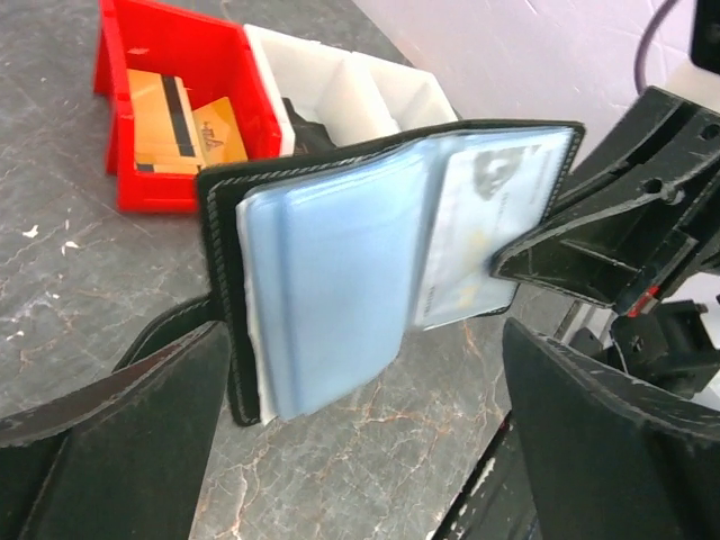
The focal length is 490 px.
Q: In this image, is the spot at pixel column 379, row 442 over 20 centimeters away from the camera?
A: Yes
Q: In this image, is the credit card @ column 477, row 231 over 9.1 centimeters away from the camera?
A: Yes
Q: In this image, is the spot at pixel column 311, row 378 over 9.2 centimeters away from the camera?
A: Yes
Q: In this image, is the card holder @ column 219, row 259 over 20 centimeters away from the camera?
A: No
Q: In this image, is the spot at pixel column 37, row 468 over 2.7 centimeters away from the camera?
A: Yes
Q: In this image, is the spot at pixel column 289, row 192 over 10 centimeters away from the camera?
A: Yes
